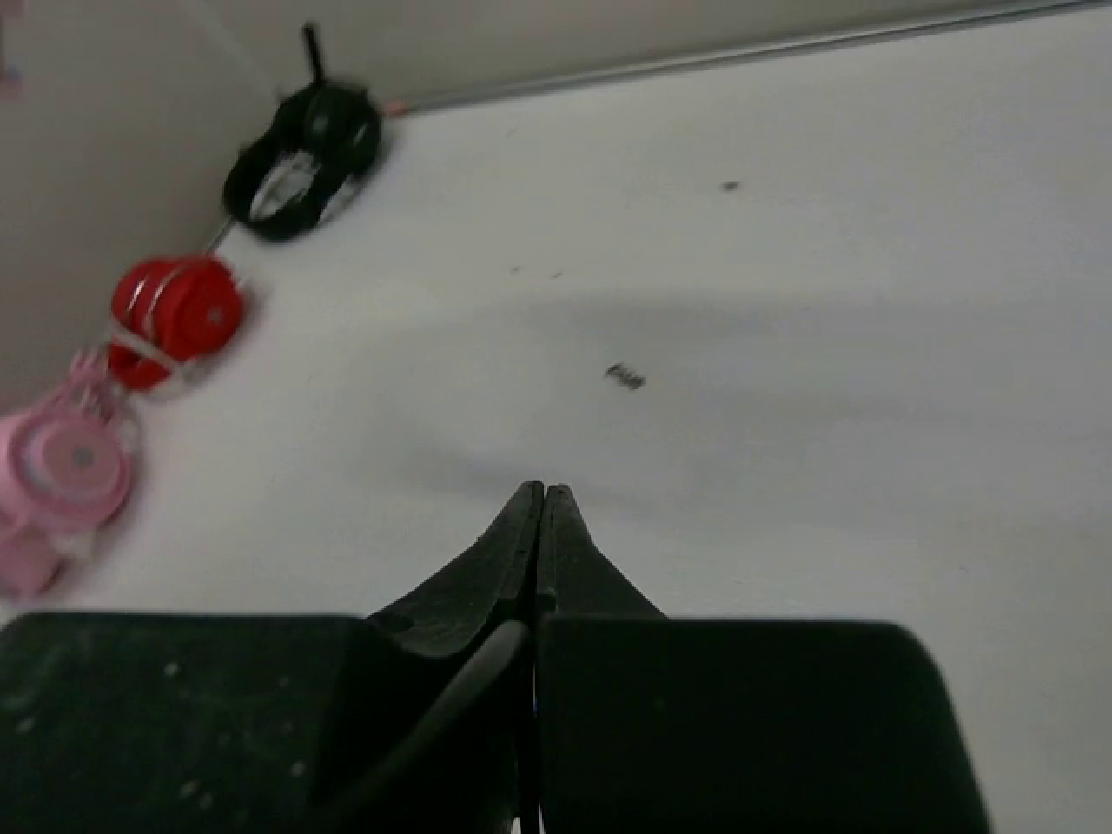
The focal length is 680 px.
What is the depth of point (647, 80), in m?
0.595
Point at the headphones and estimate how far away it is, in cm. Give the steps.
Pixel: (325, 125)
Opposite edges: (265, 239), (344, 84)
Size in pixels = sqrt((344 - 265)^2 + (239 - 84)^2) = 174 px
True size: about 17.5 cm
Depth = focal length * true size / size in pixels = 680 * 17.5 / 174 = 68.4 cm
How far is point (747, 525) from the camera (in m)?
0.346
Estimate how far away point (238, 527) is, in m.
0.495
